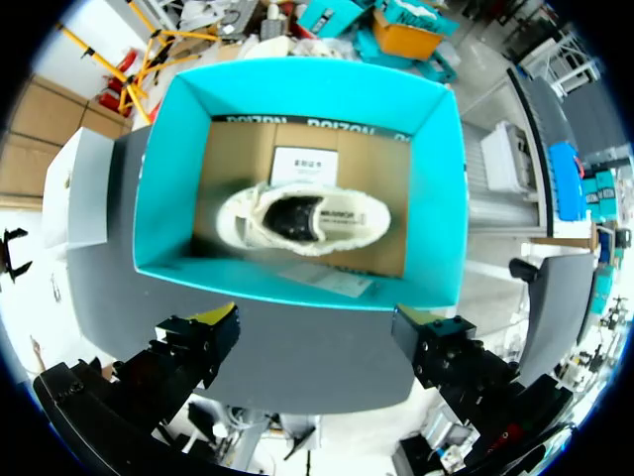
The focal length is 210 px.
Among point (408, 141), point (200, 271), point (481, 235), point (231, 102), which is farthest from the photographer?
point (481, 235)

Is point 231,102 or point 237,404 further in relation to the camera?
point 237,404

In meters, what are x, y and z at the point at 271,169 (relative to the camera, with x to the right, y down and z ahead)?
(-0.076, -0.111, 0.340)

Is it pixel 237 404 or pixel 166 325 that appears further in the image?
pixel 237 404

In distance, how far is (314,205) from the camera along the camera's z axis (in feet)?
0.869

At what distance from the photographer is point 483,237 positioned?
40.30 inches

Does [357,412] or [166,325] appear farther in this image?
[357,412]

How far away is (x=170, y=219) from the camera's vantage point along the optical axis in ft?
0.870

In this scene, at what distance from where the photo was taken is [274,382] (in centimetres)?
34.8

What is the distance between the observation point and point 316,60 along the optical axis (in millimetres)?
191

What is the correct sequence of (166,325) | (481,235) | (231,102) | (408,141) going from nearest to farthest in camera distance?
(166,325)
(231,102)
(408,141)
(481,235)

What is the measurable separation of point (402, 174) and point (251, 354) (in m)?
0.439

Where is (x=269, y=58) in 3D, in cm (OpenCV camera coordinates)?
(-5.8, -22.0, 18.9)

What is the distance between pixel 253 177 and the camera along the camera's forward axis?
1.115 feet

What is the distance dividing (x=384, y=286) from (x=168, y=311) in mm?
427

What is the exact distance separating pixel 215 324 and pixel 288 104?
1.048ft

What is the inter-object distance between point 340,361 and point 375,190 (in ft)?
1.052

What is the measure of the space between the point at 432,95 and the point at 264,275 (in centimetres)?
33.5

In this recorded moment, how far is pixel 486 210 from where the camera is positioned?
1.022 metres

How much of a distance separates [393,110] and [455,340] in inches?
12.27

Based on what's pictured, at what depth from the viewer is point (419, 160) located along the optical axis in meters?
0.303

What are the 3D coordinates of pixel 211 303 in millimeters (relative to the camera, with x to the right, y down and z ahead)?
(-198, 132, 346)

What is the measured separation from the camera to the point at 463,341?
0.064 m
